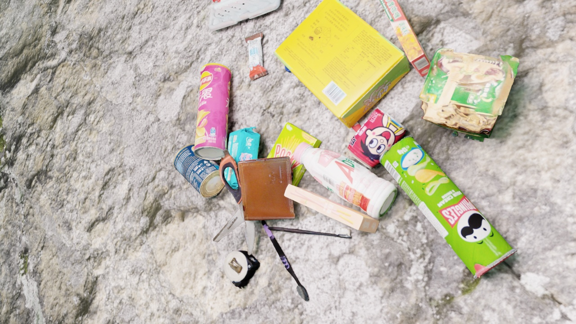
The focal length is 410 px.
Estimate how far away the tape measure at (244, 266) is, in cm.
85.7
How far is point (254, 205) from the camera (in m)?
0.805
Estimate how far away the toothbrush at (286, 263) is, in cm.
81.7
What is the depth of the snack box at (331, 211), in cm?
74.1
